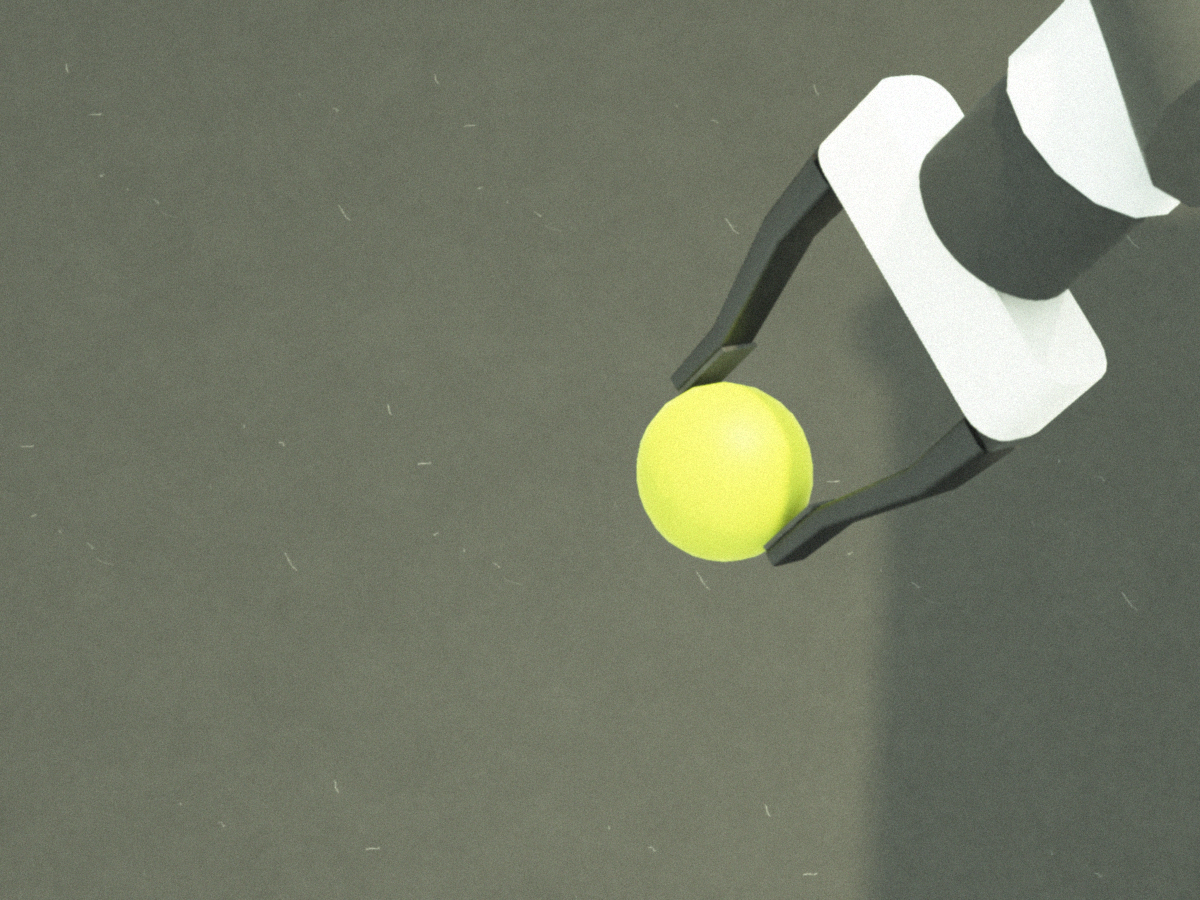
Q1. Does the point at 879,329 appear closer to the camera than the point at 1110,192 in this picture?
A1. no

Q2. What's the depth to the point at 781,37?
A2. I'd estimate 2.42m.

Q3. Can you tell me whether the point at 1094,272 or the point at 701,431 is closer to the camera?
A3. The point at 701,431 is nearer the lens.

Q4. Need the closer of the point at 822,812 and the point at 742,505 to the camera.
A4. The point at 742,505, by the look of it.

